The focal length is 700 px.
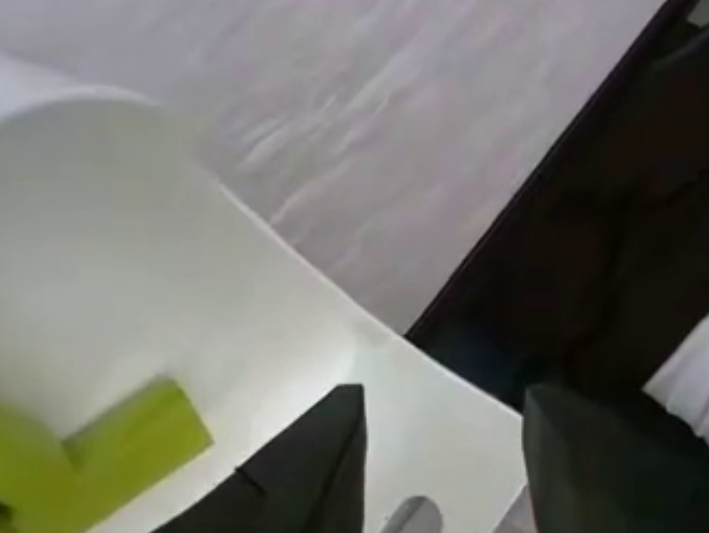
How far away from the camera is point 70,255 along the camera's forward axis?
0.186 metres

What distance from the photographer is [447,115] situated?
0.850 feet

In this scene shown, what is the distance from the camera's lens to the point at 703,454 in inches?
30.64

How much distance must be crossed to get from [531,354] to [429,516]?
0.627 m

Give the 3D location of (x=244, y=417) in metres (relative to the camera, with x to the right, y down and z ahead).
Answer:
(-0.040, 0.055, 0.250)

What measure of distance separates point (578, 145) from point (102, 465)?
0.798 feet

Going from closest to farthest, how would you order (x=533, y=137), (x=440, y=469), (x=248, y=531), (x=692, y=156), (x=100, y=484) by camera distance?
(x=248, y=531), (x=100, y=484), (x=440, y=469), (x=533, y=137), (x=692, y=156)

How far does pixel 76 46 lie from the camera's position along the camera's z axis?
0.550 ft

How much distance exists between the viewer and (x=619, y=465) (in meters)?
0.073

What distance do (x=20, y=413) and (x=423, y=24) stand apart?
0.562ft

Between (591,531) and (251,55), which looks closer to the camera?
(591,531)

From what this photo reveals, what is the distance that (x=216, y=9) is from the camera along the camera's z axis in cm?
18.6

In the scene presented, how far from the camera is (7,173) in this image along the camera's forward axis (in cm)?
16.8

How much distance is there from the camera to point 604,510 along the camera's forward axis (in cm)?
7.1

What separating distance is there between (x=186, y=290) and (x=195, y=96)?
0.059 metres

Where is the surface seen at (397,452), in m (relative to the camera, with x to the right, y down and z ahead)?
(0.015, 0.063, 0.234)

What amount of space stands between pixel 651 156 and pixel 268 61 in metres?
0.567

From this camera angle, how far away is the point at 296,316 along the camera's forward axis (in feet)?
0.815

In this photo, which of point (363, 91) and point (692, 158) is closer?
point (363, 91)

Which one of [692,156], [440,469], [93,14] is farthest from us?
[692,156]

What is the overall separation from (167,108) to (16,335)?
7.3 centimetres

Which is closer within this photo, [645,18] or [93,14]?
[93,14]

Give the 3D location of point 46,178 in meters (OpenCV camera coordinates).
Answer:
(-0.077, -0.022, 0.174)
